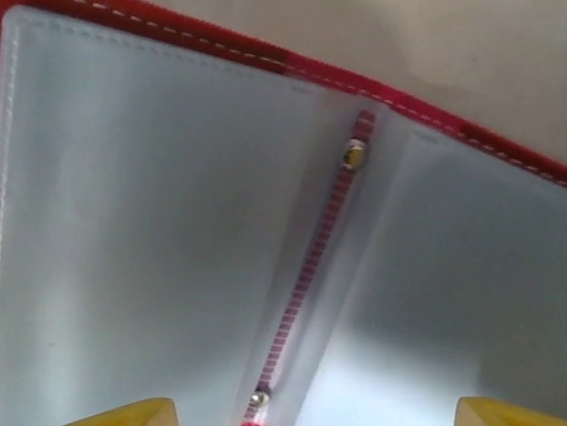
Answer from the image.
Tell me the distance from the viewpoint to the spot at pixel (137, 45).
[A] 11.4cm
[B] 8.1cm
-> [B] 8.1cm
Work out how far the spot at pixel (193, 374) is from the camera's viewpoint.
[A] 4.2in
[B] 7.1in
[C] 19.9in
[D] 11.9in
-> [A] 4.2in
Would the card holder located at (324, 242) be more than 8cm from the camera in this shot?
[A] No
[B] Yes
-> [B] Yes
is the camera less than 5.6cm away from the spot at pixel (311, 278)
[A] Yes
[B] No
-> [B] No
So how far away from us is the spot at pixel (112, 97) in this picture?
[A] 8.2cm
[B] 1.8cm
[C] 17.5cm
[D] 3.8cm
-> [A] 8.2cm
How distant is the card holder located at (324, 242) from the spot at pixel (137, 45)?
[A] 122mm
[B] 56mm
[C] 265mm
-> [B] 56mm
